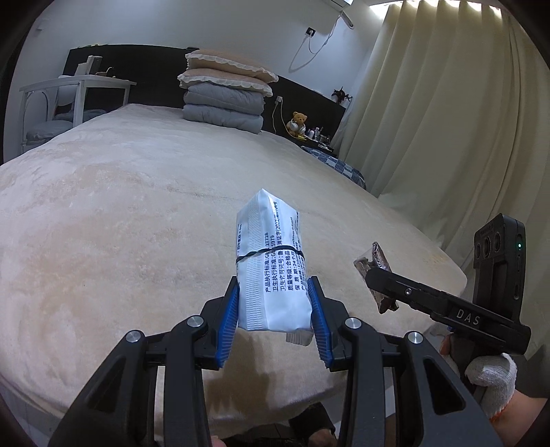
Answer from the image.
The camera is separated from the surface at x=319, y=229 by 405 mm.
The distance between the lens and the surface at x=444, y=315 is 97 mm.
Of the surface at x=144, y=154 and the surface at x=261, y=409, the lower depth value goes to the surface at x=261, y=409.
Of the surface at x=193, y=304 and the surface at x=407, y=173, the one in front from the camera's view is the surface at x=193, y=304.
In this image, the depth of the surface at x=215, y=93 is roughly 1197 mm.
